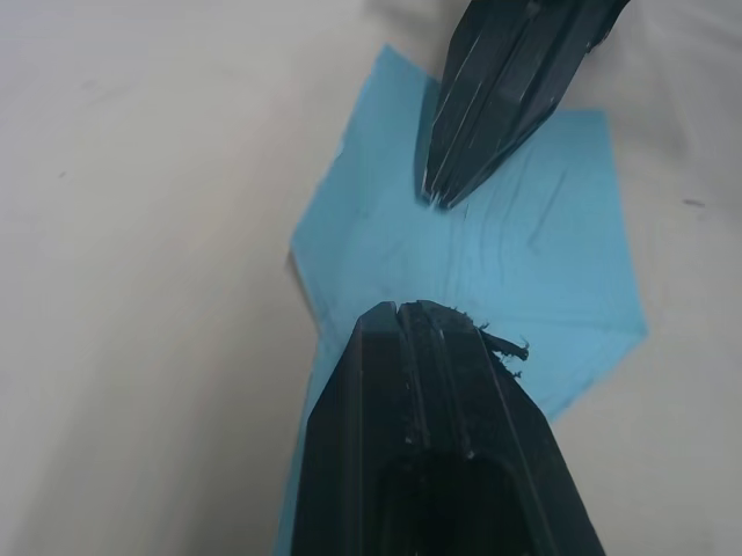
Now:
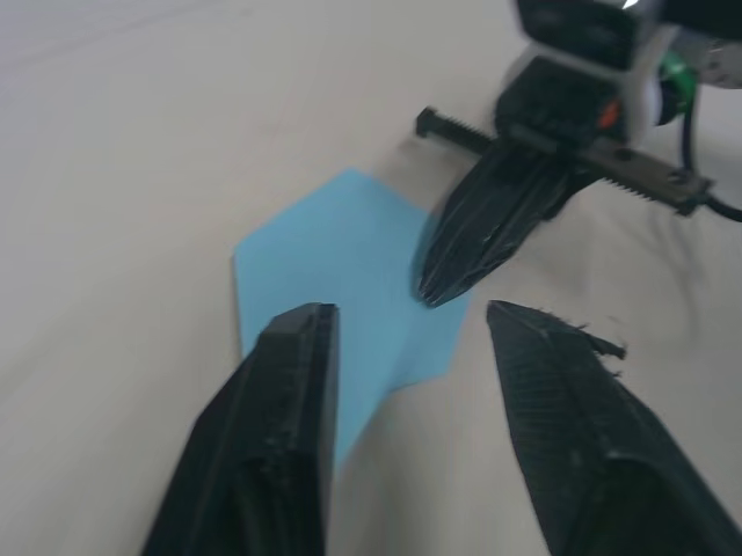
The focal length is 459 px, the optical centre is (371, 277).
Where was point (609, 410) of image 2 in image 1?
on the gripper
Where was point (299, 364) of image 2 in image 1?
on the gripper
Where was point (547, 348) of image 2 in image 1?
on the gripper
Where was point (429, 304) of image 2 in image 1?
moved
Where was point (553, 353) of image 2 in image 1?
on the gripper
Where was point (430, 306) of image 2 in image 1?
moved
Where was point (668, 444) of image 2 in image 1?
on the gripper
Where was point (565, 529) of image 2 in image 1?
on the gripper
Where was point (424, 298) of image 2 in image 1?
moved
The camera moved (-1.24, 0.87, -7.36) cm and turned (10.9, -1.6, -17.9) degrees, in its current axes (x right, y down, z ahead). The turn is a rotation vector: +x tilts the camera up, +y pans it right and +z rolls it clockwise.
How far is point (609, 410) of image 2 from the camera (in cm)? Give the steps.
Same point in image 1: it moves with the camera, so can't triangulate
Estimated depth ≈ 6.2 cm
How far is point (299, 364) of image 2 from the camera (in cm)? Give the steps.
Same point in image 1: it moves with the camera, so can't triangulate
Estimated depth ≈ 6.8 cm
